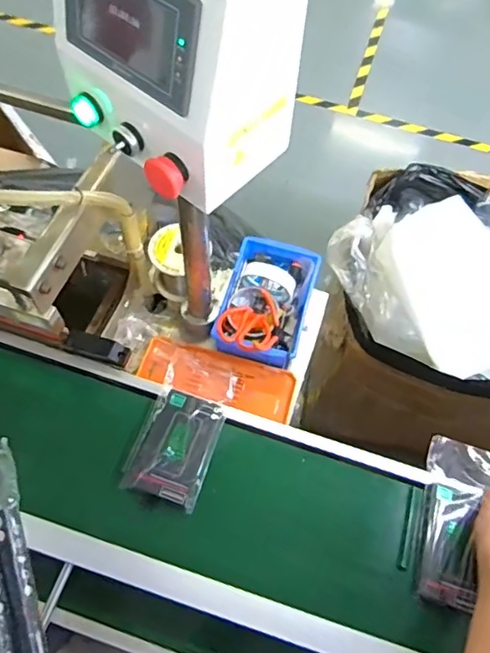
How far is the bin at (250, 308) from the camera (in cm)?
86.6
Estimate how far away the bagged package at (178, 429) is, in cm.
71.4
